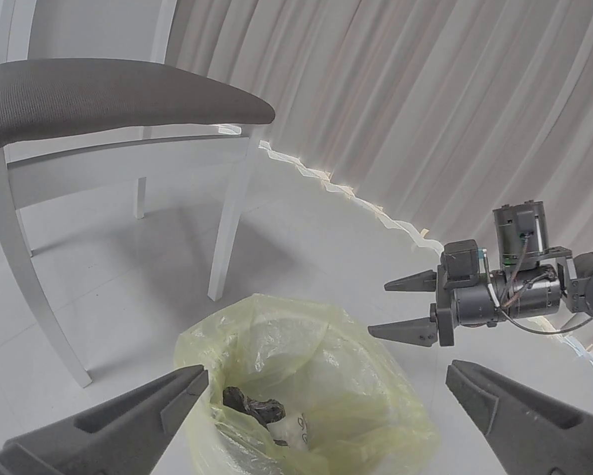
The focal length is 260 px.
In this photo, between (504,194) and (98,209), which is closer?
(98,209)

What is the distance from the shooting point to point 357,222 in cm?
120.7

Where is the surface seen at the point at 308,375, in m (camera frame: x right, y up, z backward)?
(0.014, -0.192, -0.337)

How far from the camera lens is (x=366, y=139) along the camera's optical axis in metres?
1.274

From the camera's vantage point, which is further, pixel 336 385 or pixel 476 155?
pixel 476 155

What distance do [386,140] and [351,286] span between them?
0.783 meters

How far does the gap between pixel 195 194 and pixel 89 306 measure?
0.560 meters

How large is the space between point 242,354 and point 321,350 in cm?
10.5

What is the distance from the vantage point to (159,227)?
28.58 inches

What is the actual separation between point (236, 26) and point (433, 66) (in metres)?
1.211

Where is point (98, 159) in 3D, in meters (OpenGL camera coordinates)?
(-0.197, 0.077, -0.218)

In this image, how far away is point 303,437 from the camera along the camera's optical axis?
0.354 meters

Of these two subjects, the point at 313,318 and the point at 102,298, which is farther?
the point at 102,298

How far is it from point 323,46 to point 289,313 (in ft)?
4.677

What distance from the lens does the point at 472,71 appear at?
0.876 metres

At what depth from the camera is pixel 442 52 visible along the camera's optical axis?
0.918 m

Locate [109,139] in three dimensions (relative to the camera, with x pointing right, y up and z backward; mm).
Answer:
(-191, 98, -224)

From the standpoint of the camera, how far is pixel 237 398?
287 mm

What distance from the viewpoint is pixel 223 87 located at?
1.267ft

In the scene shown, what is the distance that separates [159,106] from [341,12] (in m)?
1.408

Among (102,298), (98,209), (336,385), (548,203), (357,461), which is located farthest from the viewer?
(548,203)

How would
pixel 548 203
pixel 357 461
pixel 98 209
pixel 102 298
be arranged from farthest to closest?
1. pixel 548 203
2. pixel 98 209
3. pixel 102 298
4. pixel 357 461

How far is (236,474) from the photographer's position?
0.176 m
